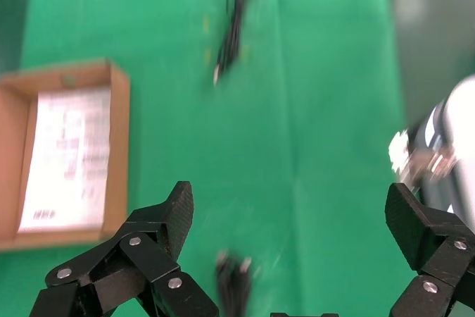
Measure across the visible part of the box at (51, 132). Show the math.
Real size ≈ 24.3 cm
Opposite edges: (51, 67), (51, 245)
Apparent size = 245 - 67 = 178 px
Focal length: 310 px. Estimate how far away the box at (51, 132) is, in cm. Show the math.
Distance from the camera = focal length · real size / apparent size = 310 · 24.3 / 178 = 42.3 cm
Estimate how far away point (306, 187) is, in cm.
38.6
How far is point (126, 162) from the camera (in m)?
0.41
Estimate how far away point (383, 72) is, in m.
0.40
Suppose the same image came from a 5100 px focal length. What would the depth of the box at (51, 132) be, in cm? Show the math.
Distance from the camera = focal length · real size / apparent size = 5100 · 24.3 / 178 = 696.2 cm
